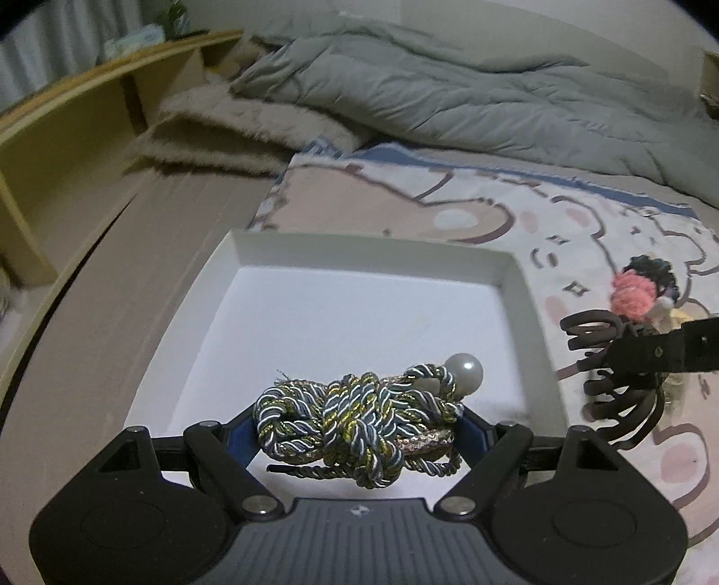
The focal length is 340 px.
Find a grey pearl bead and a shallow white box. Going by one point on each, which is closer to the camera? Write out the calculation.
Grey pearl bead: at (468, 371), depth ~ 13.3 cm
Shallow white box: at (243, 250), depth ~ 35.9 cm
Depths: 13.3 < 35.9
Closer to the camera: grey pearl bead
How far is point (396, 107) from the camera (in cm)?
55.4
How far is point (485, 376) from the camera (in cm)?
28.4
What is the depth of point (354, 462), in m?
0.11
